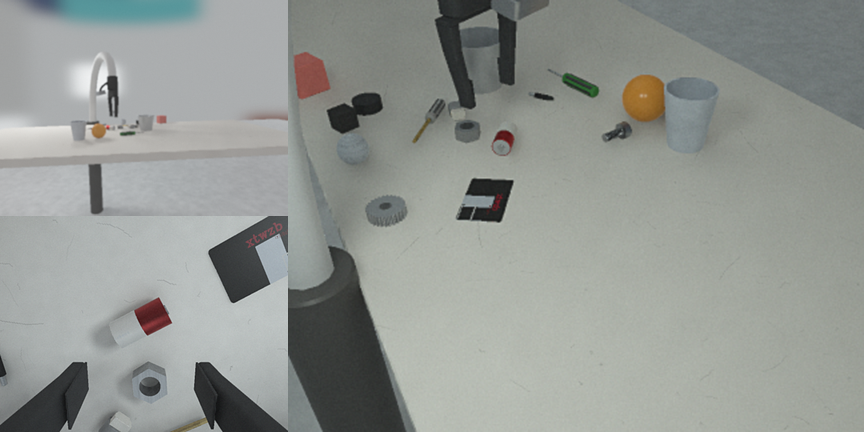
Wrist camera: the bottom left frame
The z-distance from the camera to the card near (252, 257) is 7.3in.
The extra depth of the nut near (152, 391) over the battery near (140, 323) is 1.3in.
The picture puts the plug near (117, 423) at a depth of 8.3in.
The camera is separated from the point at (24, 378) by 8.5in.
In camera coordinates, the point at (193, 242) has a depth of 7.2in.
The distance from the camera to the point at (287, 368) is 8.3in.
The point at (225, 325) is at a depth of 7.9in.
